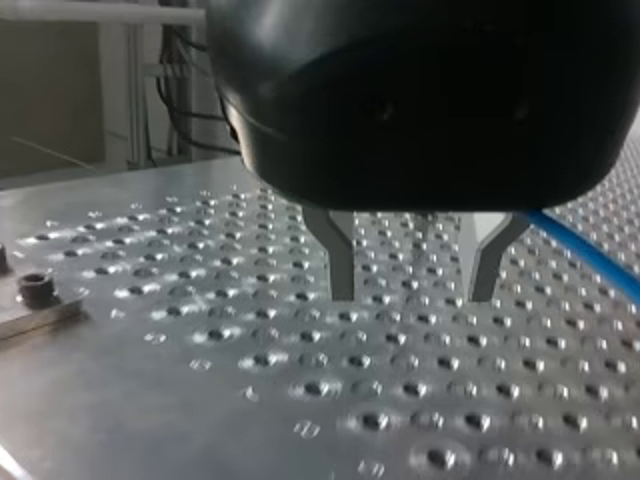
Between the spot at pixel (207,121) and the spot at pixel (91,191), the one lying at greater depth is the spot at pixel (207,121).
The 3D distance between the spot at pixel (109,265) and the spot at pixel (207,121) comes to 190.0 centimetres.
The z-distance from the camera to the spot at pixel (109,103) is 253.9 centimetres.
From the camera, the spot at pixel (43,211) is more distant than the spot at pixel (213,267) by 3.9 centimetres.
